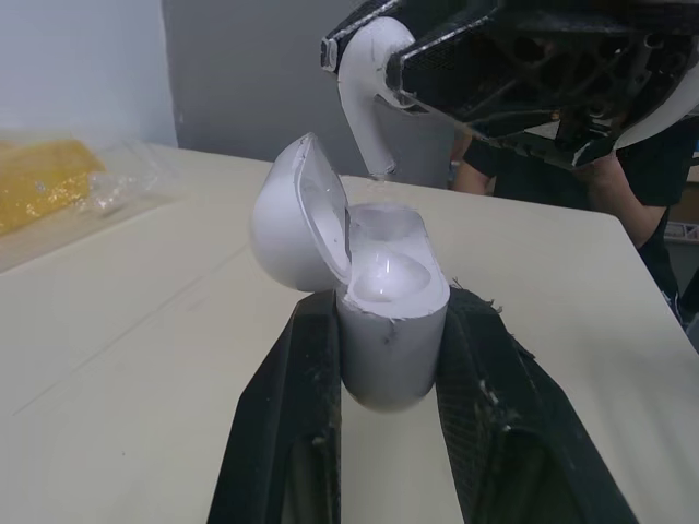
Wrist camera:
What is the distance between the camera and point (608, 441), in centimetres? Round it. 24
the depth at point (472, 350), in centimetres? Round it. 7
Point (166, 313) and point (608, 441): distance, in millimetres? 305
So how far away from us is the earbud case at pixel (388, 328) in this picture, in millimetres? 71
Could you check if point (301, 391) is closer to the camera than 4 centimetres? no
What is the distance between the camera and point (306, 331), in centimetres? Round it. 7
